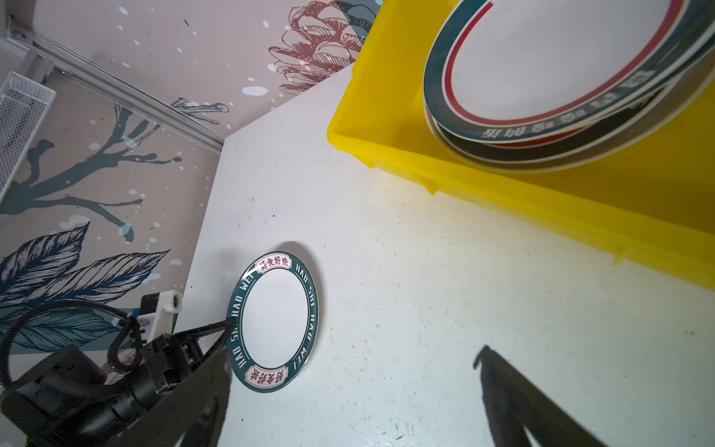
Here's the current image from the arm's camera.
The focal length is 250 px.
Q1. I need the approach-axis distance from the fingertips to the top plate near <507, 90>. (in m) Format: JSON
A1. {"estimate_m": 0.163}

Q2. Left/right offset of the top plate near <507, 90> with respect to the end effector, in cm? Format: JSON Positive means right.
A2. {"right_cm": 12.5}

